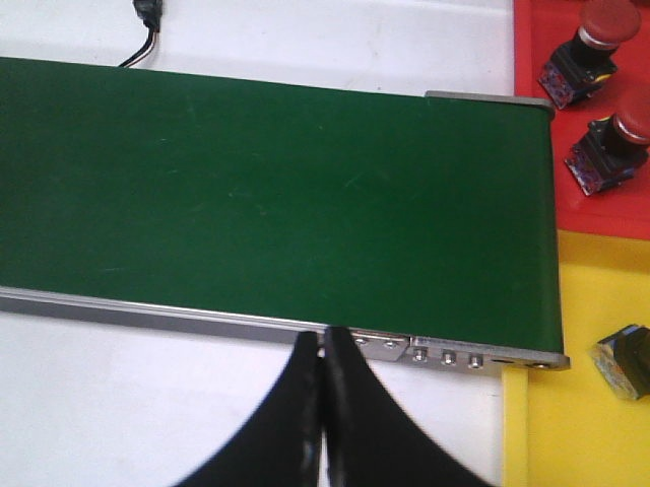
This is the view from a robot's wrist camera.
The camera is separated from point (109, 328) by 12.9 inches.
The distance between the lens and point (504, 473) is 10.7 inches.
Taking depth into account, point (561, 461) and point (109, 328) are 11.3 inches apart.
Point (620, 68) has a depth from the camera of 15.6 inches.
